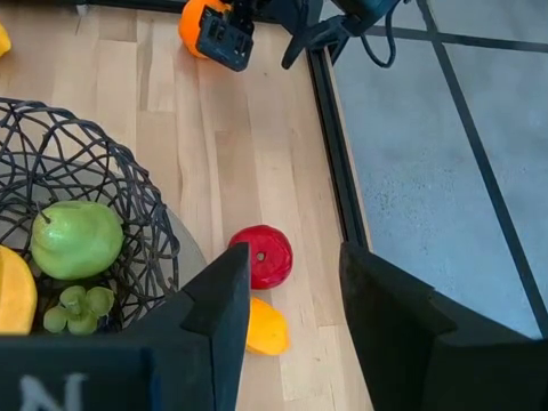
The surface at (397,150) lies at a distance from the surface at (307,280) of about 49.8 inches.
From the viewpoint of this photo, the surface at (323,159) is 19.7 inches away.
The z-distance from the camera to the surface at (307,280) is 16.9 inches.
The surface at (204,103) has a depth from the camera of 18.8 inches.
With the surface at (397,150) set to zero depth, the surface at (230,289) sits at -58.3 inches.
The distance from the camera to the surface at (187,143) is 17.7 inches.
